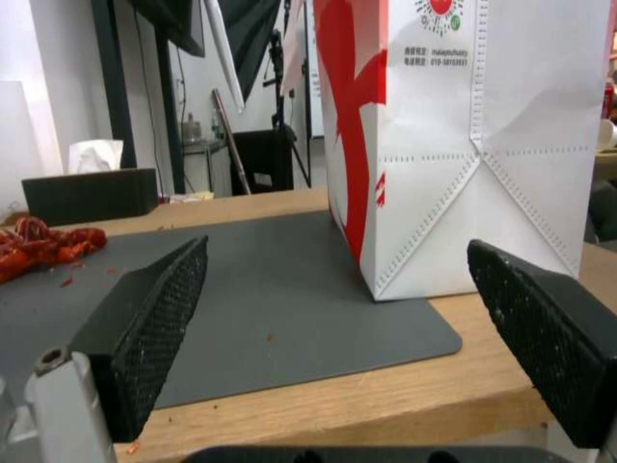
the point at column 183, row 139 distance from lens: 180.5 centimetres
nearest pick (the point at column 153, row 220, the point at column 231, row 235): the point at column 231, row 235
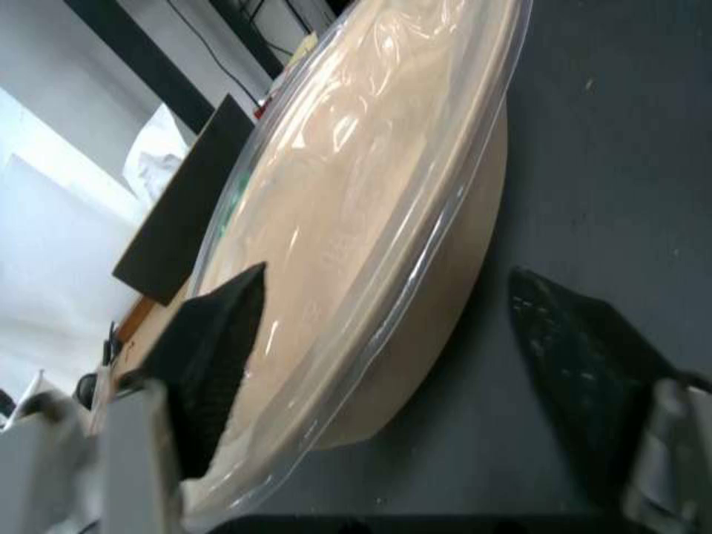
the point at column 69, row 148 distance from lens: 52.1 centimetres
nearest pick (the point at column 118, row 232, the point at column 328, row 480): the point at column 328, row 480
